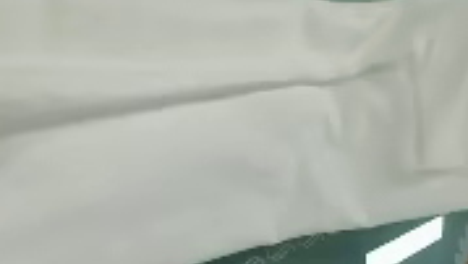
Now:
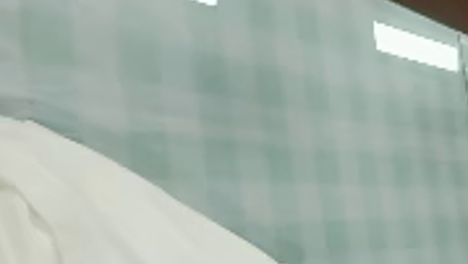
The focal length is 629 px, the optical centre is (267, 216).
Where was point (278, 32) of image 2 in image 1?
out of view
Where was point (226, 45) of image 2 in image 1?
out of view
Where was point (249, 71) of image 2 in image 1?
out of view
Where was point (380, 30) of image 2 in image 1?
out of view
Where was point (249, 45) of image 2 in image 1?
out of view
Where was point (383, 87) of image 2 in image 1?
out of view
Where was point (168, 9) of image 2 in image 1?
out of view
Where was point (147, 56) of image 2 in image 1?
out of view
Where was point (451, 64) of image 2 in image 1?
out of view
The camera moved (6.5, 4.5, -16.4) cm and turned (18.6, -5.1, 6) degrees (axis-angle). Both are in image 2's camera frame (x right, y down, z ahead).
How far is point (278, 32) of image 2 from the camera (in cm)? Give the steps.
Same point in image 1: out of view, so can't triangulate
Depth by eye ≈ 64.0 cm
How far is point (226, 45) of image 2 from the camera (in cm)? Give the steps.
Same point in image 1: out of view, so can't triangulate
Depth by eye ≈ 57.8 cm
